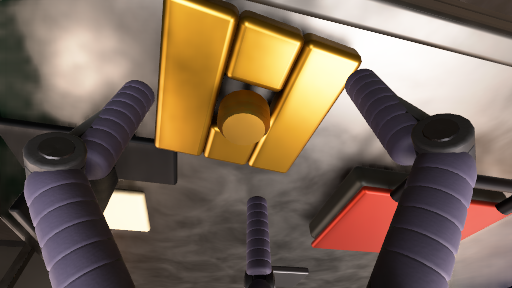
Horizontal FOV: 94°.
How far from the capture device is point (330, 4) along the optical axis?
124mm

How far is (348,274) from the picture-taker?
49.2 cm

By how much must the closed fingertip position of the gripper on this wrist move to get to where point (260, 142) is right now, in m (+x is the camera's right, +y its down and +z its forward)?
(0.006, 0.004, 0.065)

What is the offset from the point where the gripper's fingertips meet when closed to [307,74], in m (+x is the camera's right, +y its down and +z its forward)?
(0.034, -0.039, 0.022)

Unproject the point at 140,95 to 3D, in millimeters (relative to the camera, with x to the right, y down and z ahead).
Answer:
(-48, -20, 100)

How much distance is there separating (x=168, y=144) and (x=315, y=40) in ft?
0.432

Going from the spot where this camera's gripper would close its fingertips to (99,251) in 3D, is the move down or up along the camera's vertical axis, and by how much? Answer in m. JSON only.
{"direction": "down", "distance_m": 0.030}

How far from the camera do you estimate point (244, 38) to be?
0.135 meters

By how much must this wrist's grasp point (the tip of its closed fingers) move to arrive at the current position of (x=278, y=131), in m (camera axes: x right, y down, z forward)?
(0.019, -0.005, 0.056)

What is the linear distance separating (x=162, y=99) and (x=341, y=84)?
11.9cm

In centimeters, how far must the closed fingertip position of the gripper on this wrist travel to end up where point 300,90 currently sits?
5.3

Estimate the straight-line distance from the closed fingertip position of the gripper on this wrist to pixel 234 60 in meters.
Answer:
0.049

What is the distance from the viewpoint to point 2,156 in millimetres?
224

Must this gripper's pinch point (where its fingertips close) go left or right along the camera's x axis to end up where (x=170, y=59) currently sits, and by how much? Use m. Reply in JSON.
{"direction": "left", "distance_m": 0.049}

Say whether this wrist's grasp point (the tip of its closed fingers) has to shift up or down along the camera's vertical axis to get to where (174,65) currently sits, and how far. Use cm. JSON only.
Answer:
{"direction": "up", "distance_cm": 4.3}

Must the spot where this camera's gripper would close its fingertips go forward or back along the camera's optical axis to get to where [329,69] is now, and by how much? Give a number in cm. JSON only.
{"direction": "forward", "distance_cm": 2.0}

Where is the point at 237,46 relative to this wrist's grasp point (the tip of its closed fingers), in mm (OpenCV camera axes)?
(-9, -51, 9)

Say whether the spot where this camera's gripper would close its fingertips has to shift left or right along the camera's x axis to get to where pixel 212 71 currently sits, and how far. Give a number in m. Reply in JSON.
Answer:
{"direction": "left", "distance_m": 0.025}

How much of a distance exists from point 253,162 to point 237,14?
118mm

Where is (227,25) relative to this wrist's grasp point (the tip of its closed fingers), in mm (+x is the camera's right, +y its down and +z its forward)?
(-13, -59, 0)
